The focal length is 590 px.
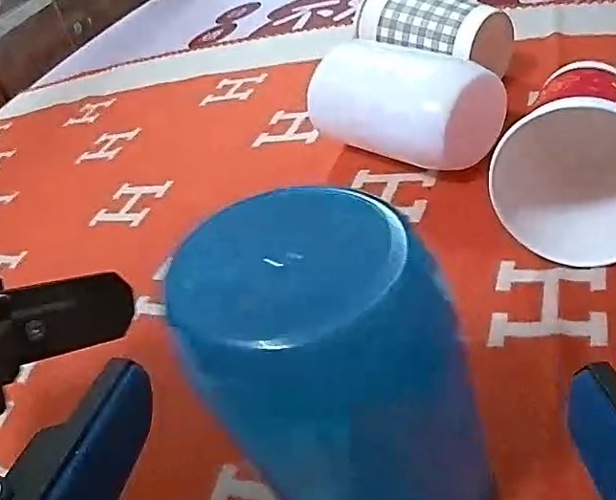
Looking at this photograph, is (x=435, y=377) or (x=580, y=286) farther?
(x=580, y=286)

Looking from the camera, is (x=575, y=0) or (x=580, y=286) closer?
(x=580, y=286)

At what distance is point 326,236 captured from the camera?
129 millimetres

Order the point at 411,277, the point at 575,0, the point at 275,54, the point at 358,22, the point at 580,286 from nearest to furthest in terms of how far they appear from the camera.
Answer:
the point at 411,277 → the point at 580,286 → the point at 358,22 → the point at 575,0 → the point at 275,54

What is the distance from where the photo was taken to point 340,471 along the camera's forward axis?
0.131m

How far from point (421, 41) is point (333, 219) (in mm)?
266

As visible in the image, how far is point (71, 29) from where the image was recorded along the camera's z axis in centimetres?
172.1

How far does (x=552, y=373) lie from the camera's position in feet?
0.665

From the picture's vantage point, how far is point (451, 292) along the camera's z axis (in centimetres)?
25.1

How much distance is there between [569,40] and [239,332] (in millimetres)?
391

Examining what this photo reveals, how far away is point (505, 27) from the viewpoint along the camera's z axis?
0.352 meters

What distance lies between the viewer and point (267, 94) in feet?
1.534

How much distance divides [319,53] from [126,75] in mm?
259

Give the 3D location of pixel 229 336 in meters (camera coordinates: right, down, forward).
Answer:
(-0.016, 0.017, 0.115)

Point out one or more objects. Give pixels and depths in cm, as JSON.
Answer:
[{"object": "blue plastic cup", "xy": [334, 374], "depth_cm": 11.3}]

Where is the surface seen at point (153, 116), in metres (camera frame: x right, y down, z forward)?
(-0.141, -0.119, 0.512)

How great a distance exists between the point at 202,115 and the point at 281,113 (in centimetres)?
8.2

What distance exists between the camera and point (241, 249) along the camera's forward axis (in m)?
0.134
